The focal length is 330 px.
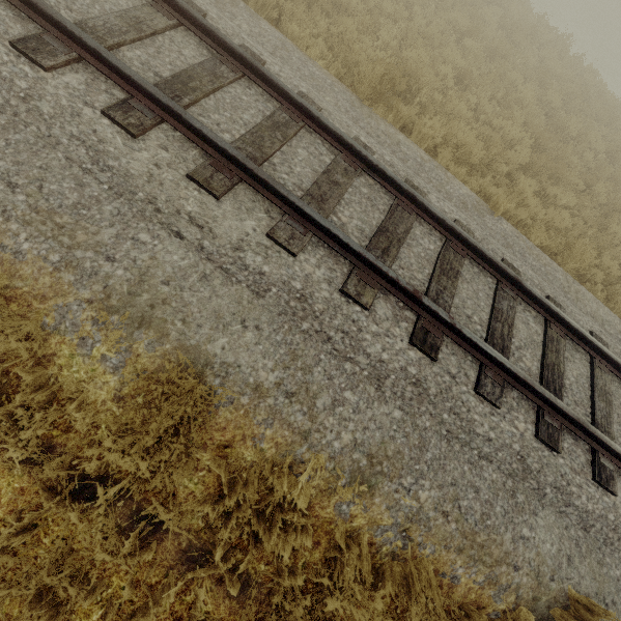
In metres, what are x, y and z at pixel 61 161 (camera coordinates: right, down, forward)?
(-2.32, -1.39, 3.17)

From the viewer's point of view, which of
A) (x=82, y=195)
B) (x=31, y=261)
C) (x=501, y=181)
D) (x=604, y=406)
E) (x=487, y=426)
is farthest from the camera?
(x=501, y=181)

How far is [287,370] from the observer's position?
10.5 ft

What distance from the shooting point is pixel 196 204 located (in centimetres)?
339

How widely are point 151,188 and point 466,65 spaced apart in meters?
9.87

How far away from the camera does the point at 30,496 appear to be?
2585mm

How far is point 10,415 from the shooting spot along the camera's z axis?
2.65m

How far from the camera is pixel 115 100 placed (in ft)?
11.5

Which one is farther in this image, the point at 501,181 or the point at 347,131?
the point at 501,181

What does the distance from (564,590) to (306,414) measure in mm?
3438

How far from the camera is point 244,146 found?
3887mm

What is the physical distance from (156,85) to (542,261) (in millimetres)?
6625

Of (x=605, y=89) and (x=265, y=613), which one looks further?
(x=605, y=89)

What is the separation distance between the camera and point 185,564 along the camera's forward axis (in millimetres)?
2774

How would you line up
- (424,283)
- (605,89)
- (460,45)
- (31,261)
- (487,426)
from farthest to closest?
(605,89), (460,45), (424,283), (487,426), (31,261)

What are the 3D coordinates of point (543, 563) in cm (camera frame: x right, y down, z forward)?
(250, 271, 347)

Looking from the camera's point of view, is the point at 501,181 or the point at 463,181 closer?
the point at 463,181

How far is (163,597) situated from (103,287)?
244 centimetres

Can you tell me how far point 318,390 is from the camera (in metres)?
3.26

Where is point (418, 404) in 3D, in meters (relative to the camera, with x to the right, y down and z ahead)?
(1.19, 1.04, 3.62)

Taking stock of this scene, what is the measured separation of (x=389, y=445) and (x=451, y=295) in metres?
2.11

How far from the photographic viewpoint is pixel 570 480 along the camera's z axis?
3.90 meters

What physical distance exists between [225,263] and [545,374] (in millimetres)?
4390
